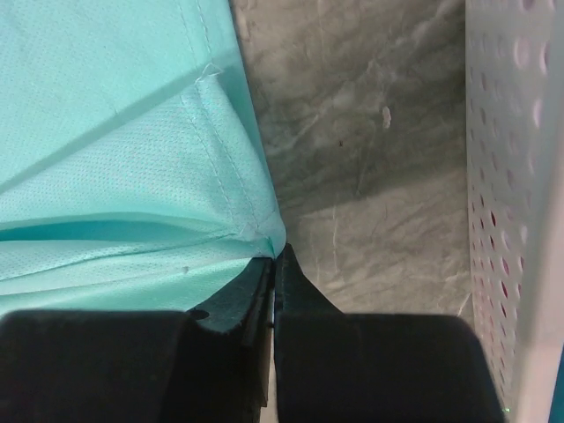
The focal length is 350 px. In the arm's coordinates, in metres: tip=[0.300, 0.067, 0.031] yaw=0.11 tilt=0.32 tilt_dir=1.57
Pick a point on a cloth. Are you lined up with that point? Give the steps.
Cloth: pixel (137, 198)
Spot straight below the gripper: (277, 227)
Offset right in the image ≈ -0.060 m
Offset up in the image ≈ 0.019 m
Image right, in the arm's axes = (cos(yaw), sin(yaw)) = (cos(0.11), sin(0.11)) = (0.994, 0.110)
Image up, in the arm's axes = (-sin(yaw), cos(yaw)) = (-0.110, 0.994)
Move = offset right * image right + offset up * image up = -0.060 * (0.994, 0.110) + 0.019 * (-0.110, 0.994) = (-0.062, 0.012) m
New position = tip + move = (0.300, 0.067) + (-0.062, 0.012) = (0.238, 0.079) m
Distance to move = sqrt((-0.062)^2 + 0.012^2) = 0.063 m
Lined up (within 0.02 m)? 0.063 >= 0.02, so no
